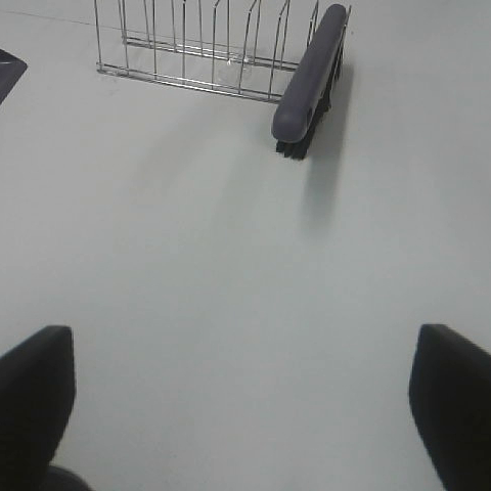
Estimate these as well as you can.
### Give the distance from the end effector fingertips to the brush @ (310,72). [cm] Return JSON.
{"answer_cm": 40.7}

